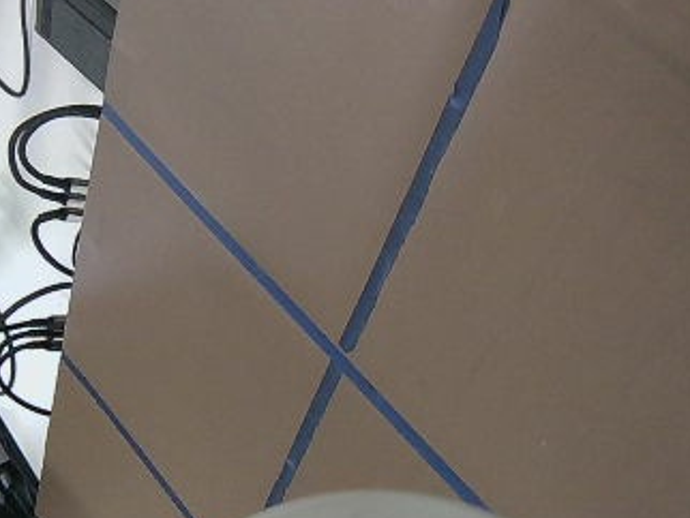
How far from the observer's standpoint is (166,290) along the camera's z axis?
0.651m

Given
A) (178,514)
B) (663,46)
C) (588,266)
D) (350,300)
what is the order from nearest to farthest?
(663,46) → (588,266) → (350,300) → (178,514)

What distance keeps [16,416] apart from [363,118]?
2.395 ft

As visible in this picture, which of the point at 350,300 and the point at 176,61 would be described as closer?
the point at 350,300

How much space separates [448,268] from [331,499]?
0.325 meters

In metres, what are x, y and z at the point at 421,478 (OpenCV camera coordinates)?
(0.040, 0.116, 0.521)

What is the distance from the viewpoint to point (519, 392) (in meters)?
0.457

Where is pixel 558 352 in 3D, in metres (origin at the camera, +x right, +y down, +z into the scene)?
(0.092, 0.041, 0.434)

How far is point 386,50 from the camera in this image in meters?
0.459

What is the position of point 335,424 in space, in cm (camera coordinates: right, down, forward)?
(-0.5, 9.5, 56.3)

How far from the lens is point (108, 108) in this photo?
63.7cm

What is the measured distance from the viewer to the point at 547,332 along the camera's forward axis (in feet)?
1.432

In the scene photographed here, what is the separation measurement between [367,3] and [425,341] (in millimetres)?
162

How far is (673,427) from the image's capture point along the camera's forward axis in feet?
1.325

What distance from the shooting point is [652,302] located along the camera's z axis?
15.56 inches

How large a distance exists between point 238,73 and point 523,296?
20.3 centimetres

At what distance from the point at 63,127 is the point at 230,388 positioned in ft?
0.982

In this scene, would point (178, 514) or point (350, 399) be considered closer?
point (350, 399)

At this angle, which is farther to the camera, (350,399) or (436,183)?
(350,399)

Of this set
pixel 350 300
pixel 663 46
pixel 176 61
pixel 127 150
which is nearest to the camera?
pixel 663 46

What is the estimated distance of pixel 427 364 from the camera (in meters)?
0.495

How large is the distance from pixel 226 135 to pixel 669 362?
0.906ft

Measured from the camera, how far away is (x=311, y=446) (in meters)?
0.583
